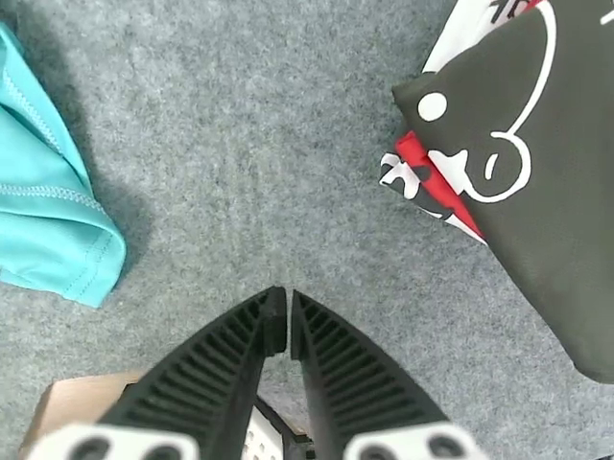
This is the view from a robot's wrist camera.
**camera to the black shirt at (537, 192) distance pls
Use inches.**
6.9 inches

**From where this photo was taken, how far away is point (209, 118) (inches)?**
8.9 inches

**Does point (582, 290) or point (213, 205) sit farther from the camera?**
point (213, 205)

**Compute the depth of point (397, 290) in camera coordinates. Use inches.**
10.0 inches

